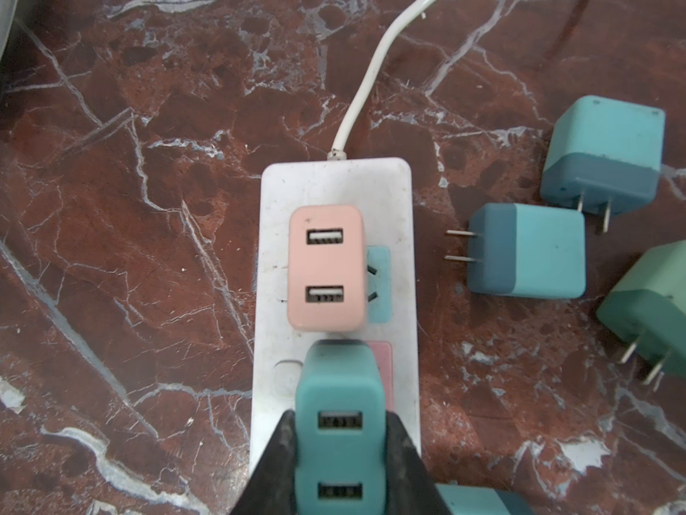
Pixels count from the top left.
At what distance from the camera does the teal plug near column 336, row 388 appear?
about 81 mm
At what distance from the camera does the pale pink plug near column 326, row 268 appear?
about 94 mm
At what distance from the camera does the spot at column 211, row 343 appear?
about 172 mm
